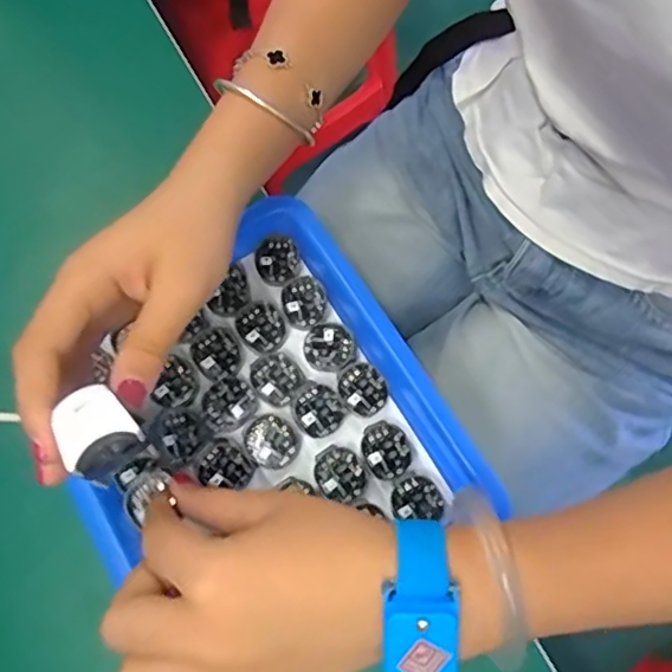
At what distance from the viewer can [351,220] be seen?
520 millimetres

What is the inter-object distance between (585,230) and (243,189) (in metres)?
0.219

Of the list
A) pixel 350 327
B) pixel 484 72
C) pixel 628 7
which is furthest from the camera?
pixel 484 72

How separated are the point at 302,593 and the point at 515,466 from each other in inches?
10.06

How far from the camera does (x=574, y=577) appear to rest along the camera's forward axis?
0.897 ft

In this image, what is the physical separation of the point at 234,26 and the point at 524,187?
484mm

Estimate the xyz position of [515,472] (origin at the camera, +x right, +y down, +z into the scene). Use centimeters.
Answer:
(12.5, 9.3, 48.4)

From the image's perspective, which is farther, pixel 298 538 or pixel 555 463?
pixel 555 463

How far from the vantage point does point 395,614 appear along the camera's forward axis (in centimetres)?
26.0

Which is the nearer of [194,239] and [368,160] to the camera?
[194,239]

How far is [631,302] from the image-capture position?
443mm

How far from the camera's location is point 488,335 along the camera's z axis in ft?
1.673

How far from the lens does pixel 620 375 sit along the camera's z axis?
477 millimetres

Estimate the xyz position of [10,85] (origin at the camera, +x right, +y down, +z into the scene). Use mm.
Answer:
(-242, -186, 505)

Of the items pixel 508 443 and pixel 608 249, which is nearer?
pixel 608 249

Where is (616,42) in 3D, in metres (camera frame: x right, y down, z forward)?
(0.109, -0.113, 0.247)

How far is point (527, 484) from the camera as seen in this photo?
48.6 cm

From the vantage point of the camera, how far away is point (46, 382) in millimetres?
269

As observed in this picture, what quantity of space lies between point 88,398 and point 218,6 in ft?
2.067

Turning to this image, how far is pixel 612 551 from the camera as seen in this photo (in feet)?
0.906

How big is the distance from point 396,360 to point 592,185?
16.0 cm

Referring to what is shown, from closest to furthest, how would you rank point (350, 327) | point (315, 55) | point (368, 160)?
point (315, 55) → point (350, 327) → point (368, 160)

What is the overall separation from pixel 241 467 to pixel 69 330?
0.124 meters
